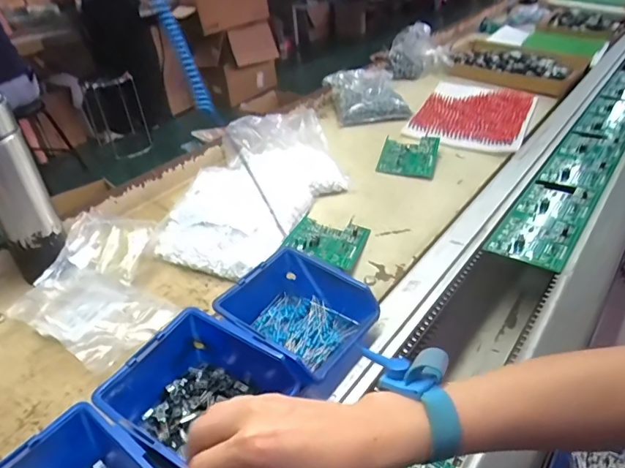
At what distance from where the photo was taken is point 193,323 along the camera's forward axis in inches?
17.26

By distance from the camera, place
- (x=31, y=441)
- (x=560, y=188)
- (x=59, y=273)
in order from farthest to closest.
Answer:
(x=560, y=188) → (x=59, y=273) → (x=31, y=441)

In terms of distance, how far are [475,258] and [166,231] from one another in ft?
1.353

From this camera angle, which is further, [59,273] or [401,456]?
[59,273]

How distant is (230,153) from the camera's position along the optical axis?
2.574ft

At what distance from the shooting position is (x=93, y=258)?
0.563 m

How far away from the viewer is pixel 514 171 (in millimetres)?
721

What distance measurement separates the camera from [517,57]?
3.477ft

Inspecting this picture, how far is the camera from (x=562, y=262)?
549mm

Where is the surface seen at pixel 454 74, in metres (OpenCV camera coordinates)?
(0.348, -0.389, 1.111)

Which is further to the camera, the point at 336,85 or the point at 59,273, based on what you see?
the point at 336,85

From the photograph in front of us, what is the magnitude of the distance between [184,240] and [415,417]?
403 mm

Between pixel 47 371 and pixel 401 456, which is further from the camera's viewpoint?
pixel 47 371

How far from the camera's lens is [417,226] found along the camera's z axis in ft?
2.173

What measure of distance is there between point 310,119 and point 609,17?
39.30 inches

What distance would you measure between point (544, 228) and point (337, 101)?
1.732ft

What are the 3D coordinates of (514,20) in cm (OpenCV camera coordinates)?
(61.4, -65.2, 138.6)

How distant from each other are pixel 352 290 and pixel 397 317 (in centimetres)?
6.0

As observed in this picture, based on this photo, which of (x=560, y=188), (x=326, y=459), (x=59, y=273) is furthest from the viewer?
(x=560, y=188)

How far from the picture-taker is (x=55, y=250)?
0.543 metres

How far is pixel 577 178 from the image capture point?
70.2cm

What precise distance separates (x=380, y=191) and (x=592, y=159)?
0.349 metres

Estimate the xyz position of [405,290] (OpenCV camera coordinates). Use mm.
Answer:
(107, 65, 524)
